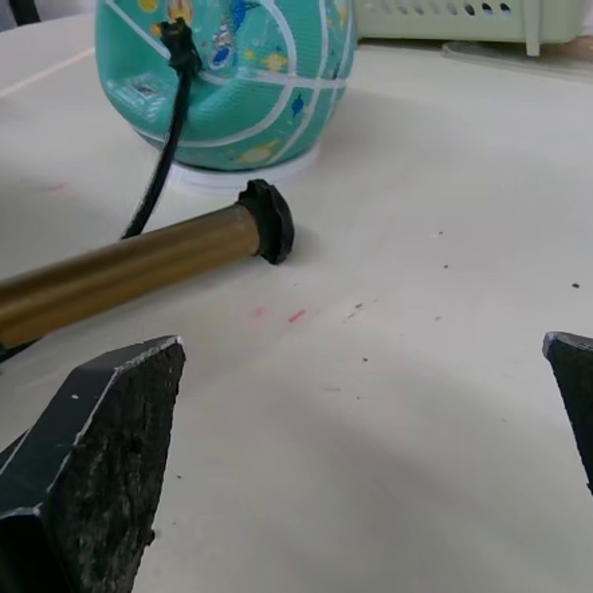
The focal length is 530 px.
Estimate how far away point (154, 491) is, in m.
0.09
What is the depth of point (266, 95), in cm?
29.2
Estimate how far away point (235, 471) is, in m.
0.20
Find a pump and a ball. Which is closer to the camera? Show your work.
Pump: at (106, 282), depth ≈ 23.6 cm
Ball: at (226, 70), depth ≈ 28.6 cm
Compare the depths: 23.6 < 28.6
Closer: pump
